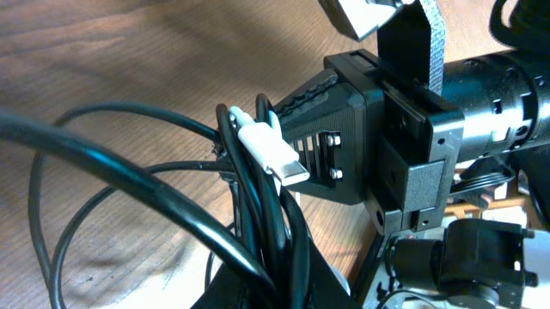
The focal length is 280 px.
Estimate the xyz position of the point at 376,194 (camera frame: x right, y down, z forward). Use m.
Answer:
(0.049, 0.019, 0.137)

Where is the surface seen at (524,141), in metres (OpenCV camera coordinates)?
(0.128, -0.007, 0.143)

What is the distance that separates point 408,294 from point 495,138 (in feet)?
1.021

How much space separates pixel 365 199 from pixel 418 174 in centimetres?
4.0

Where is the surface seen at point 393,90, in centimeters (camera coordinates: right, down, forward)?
(5.3, -2.9, 12.7)

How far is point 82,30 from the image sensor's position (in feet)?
0.785

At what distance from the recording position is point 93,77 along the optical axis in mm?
236

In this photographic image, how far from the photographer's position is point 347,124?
0.128 m

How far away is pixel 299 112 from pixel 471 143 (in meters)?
0.087

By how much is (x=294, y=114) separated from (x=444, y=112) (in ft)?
0.210

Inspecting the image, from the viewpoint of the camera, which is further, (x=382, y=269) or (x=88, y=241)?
(x=382, y=269)

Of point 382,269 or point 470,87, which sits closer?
point 470,87

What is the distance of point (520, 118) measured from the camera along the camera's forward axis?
0.135m

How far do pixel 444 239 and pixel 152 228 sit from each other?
31.2 centimetres

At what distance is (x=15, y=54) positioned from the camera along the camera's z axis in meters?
0.208

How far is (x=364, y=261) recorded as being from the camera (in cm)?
37.9

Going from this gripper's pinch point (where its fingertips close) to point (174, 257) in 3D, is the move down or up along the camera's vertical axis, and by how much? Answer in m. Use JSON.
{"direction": "down", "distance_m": 0.056}

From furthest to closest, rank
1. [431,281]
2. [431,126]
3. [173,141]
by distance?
[431,281] > [173,141] > [431,126]

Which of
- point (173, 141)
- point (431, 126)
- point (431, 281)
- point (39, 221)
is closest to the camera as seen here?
point (431, 126)

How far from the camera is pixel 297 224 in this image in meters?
0.080

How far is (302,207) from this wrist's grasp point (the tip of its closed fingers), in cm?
24.9

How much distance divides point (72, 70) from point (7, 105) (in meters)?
0.051

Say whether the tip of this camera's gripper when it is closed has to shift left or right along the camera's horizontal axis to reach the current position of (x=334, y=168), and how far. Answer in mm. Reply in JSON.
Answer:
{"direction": "right", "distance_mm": 30}

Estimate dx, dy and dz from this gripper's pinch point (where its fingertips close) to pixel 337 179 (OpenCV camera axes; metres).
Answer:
(0.032, -0.021, 0.052)

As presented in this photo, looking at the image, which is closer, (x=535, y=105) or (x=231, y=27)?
(x=535, y=105)

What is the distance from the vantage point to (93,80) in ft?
0.773

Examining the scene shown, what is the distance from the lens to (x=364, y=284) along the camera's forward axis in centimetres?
35.0
